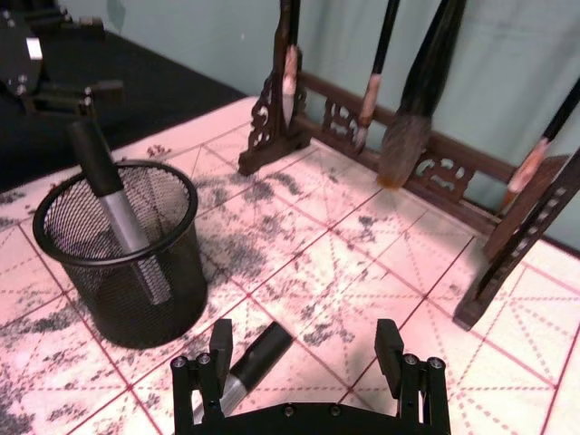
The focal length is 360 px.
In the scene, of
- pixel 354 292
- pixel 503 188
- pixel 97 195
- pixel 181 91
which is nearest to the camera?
pixel 97 195

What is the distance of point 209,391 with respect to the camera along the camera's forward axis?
126 mm

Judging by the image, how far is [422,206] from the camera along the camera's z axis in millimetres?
365

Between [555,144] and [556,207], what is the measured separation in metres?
0.130

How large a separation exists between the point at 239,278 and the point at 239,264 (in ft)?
0.048

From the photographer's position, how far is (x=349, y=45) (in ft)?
1.313

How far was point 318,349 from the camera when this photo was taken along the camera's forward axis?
25.0 centimetres

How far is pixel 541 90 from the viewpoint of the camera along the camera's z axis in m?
0.304

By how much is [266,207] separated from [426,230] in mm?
155

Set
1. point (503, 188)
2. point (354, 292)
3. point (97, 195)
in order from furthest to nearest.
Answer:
point (503, 188)
point (354, 292)
point (97, 195)

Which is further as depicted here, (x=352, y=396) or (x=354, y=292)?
(x=354, y=292)

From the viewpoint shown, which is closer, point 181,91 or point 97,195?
point 97,195

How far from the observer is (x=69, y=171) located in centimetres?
37.3

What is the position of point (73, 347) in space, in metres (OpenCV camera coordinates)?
(-0.146, 0.088, 0.241)

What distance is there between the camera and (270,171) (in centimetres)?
39.4

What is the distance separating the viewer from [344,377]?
23.6cm

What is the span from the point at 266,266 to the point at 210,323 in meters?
0.066

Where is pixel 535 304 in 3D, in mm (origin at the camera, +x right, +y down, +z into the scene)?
(200, 71, 286)

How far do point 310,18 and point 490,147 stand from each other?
24.7 cm

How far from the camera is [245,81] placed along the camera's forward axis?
527 millimetres

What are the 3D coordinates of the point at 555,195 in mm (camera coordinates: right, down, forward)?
(166, -14, 219)

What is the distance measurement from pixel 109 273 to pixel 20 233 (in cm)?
18.6

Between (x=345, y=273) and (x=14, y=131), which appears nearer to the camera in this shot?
(x=345, y=273)
